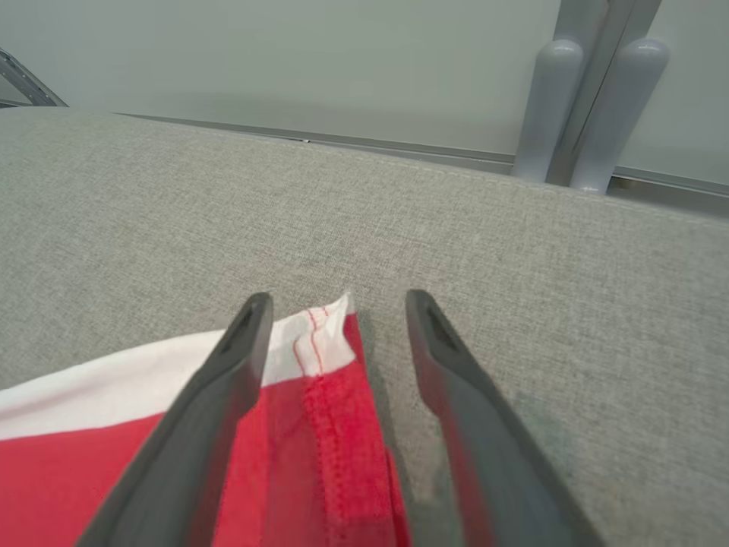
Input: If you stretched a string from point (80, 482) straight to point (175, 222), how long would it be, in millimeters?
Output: about 129 mm
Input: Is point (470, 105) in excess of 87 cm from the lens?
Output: no
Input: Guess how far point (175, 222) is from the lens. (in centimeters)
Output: about 19.8 cm
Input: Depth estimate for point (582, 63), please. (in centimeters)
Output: about 34.3 cm
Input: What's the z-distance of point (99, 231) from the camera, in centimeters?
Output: about 20.3 cm
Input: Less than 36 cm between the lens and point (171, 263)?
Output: yes
